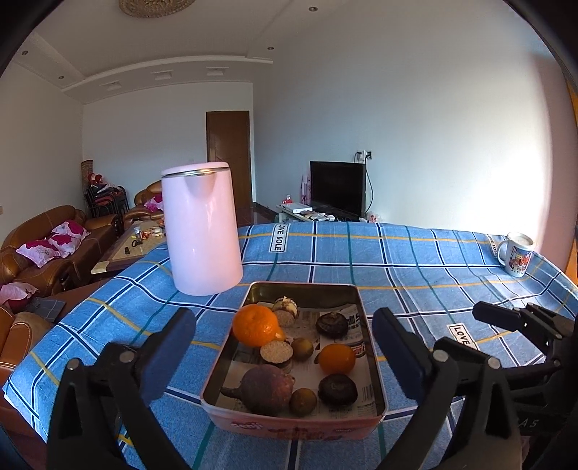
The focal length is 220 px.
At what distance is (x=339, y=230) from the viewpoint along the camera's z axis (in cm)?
49.7

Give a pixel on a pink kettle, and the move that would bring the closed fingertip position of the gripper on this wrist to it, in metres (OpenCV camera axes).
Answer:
[201,228], offset (-0.126, -0.064, 0.195)

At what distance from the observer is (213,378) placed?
0.532 ft

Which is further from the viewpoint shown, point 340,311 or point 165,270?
point 165,270

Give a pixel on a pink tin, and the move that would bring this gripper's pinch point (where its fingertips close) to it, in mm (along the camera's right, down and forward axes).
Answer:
(294, 423), offset (9, 94, -7)

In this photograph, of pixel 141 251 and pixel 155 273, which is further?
pixel 141 251

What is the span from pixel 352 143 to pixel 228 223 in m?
1.860

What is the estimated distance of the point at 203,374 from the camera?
205mm

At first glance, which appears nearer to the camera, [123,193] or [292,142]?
[292,142]

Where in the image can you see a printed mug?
(516,253)

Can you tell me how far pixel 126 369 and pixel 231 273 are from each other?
32.9cm

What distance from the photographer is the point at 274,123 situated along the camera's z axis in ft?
10.383

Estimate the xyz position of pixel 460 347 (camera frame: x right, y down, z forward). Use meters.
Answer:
(0.113, 0.064, 0.095)

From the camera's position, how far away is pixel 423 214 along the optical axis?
1.318 m

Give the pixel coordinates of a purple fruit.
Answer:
[266, 389]

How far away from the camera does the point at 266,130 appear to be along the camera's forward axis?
11.417 feet

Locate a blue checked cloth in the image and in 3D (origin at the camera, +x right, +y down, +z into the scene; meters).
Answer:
[397,264], at (0.245, 0.036, 0.425)

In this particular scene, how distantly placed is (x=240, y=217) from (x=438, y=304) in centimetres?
383.0

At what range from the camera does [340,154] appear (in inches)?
78.19

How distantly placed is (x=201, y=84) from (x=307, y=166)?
9.638 feet

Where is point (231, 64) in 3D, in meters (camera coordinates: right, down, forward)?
(-0.866, -3.083, 2.695)

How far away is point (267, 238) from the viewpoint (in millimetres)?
501
